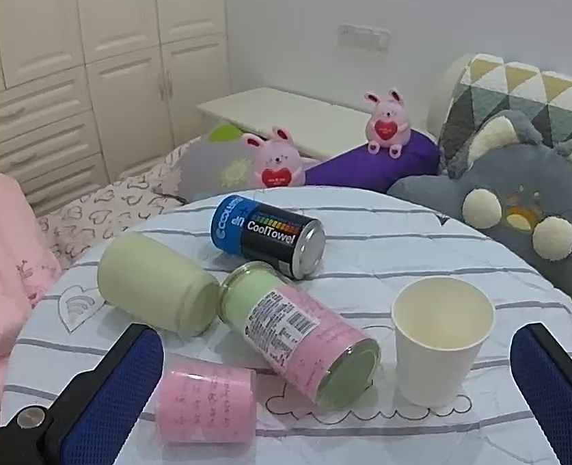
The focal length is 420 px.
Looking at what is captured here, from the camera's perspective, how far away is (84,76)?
1.64m

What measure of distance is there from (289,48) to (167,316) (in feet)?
5.27

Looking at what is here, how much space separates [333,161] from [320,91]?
0.81m

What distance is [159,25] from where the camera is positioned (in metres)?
1.76

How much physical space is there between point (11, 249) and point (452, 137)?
1.17 meters

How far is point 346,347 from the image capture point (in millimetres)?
274

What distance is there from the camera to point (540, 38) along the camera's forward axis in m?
0.90

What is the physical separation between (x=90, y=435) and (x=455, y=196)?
3.007ft

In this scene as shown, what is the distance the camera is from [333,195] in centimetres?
56.4

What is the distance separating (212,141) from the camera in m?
1.42

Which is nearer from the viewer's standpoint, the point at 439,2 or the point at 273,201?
the point at 273,201

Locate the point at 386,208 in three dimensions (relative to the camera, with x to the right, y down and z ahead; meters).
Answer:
(0.129, -0.031, 0.531)

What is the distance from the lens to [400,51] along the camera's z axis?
1291 mm

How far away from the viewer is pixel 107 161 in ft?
6.20

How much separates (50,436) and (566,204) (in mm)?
895

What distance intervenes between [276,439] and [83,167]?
185.5cm

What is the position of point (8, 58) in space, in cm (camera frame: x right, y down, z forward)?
(-118.6, -68.7, 136.9)

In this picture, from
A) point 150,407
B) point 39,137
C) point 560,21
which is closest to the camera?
point 150,407

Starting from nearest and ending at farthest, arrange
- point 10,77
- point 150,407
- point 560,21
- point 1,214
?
point 150,407 < point 560,21 < point 1,214 < point 10,77

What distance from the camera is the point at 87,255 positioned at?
48.1 cm

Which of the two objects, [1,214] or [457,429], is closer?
[457,429]

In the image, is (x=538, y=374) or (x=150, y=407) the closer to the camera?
(x=538, y=374)

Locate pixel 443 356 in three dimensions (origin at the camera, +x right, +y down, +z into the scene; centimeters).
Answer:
(9.6, 7.9, 24.1)
